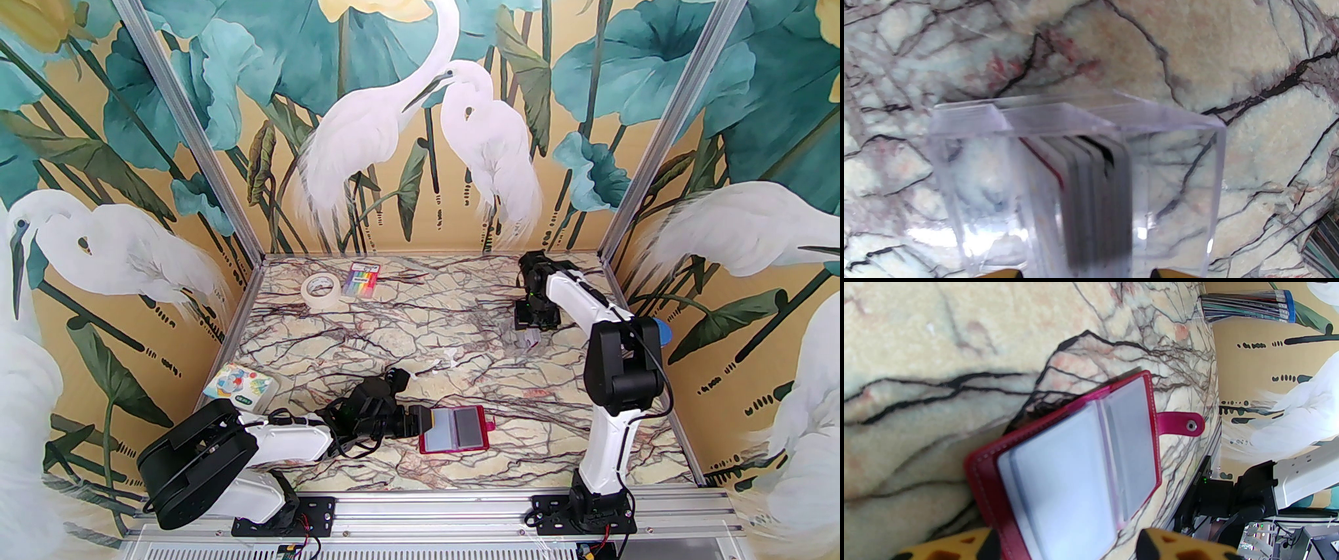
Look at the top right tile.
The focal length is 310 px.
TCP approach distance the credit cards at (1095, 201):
0.7 centimeters
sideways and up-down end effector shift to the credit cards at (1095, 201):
0.1 centimeters to the left, 2.2 centimeters up
